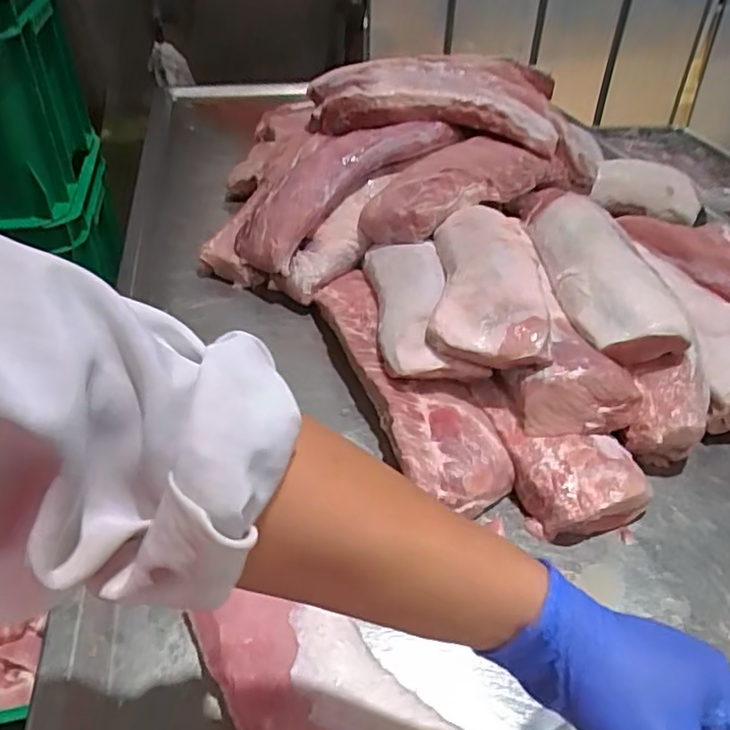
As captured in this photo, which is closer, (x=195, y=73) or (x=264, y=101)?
(x=264, y=101)

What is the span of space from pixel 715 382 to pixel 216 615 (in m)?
0.62

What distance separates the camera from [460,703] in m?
0.52

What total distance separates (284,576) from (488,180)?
2.762 feet

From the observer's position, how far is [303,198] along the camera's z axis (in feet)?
3.15

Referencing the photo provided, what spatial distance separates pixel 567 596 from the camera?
306 millimetres

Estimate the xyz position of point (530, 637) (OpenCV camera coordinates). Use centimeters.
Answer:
(7.9, 13.0, 29.6)

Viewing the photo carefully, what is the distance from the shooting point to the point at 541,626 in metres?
0.29

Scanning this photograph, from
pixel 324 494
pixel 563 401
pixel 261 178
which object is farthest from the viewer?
pixel 261 178

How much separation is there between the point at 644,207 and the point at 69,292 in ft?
3.90

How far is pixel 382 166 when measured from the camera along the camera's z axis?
101.1 centimetres

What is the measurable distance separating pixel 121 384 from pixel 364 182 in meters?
0.81

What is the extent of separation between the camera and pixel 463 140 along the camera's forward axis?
1.07 meters

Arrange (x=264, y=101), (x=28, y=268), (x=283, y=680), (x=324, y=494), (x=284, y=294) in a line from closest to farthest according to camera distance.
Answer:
(x=28, y=268) < (x=324, y=494) < (x=283, y=680) < (x=284, y=294) < (x=264, y=101)

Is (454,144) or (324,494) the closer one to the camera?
(324,494)

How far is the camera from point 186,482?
249 millimetres

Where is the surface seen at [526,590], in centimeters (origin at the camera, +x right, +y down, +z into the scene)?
(7.6, 10.7, 29.5)

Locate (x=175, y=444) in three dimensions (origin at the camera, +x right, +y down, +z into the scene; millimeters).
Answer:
(-78, 33, 255)

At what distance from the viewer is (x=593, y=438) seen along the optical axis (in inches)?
26.77

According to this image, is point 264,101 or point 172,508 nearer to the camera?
point 172,508

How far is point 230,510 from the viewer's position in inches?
9.68

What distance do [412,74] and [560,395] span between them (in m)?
0.77

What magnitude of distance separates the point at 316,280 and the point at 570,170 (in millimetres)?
537
